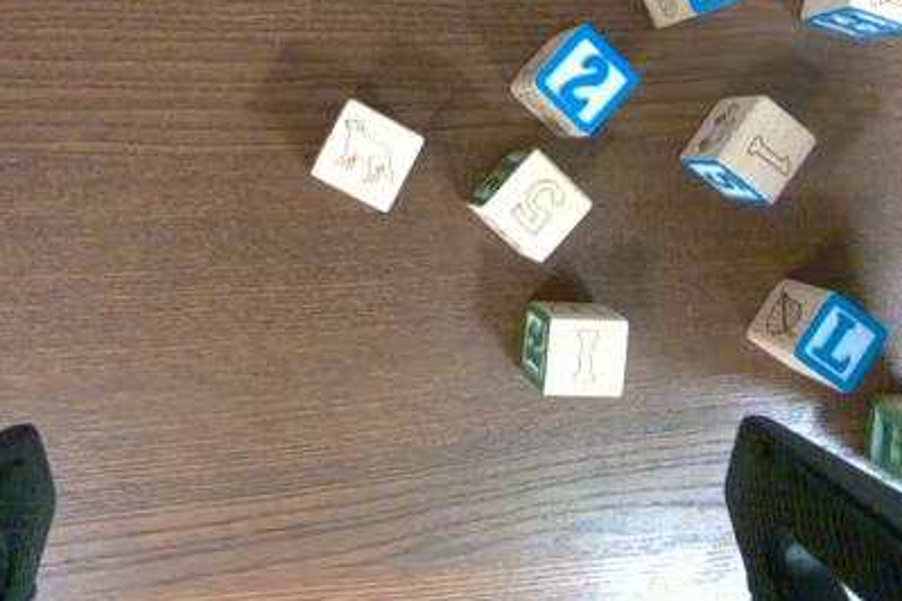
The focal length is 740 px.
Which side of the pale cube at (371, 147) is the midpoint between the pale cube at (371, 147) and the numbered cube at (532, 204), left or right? Right
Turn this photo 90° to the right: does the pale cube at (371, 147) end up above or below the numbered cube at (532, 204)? Above
